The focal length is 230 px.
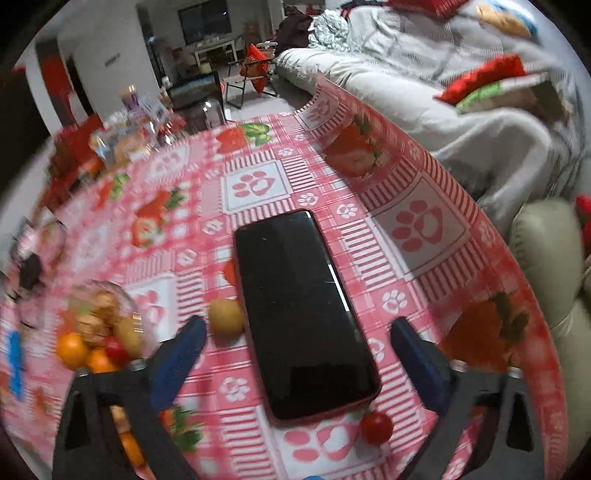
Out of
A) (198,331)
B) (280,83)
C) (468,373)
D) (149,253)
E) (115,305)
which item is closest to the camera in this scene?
(468,373)

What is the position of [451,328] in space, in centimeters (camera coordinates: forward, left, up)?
(13.0, -10.9, -5.4)

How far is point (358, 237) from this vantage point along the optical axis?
0.19 m

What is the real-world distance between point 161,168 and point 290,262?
268 millimetres

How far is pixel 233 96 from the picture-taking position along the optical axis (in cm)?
189.1

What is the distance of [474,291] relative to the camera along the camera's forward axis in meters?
0.12

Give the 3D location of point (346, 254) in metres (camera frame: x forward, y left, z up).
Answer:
(0.179, -0.038, -0.002)

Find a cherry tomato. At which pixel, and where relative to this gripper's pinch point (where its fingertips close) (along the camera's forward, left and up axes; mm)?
(376, 427), offset (-33, -43, -64)

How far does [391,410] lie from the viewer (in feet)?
0.37

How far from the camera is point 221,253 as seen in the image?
192 mm

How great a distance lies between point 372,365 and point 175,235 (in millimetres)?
212

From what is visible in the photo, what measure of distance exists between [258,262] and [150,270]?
0.12 metres

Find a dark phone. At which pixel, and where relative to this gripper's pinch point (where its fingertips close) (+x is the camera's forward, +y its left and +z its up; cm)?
[303, 314], offset (1.8, -0.2, -0.5)

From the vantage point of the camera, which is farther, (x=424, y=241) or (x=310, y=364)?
(x=424, y=241)

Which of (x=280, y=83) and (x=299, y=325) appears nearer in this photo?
(x=299, y=325)

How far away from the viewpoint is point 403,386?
0.12 m

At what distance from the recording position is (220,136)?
30.8cm

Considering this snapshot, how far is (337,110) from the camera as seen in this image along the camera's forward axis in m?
0.26

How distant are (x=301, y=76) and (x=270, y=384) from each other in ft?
5.68

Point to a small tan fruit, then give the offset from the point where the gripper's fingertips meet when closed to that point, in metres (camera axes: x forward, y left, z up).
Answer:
(226, 316), offset (0.010, 0.048, -0.006)
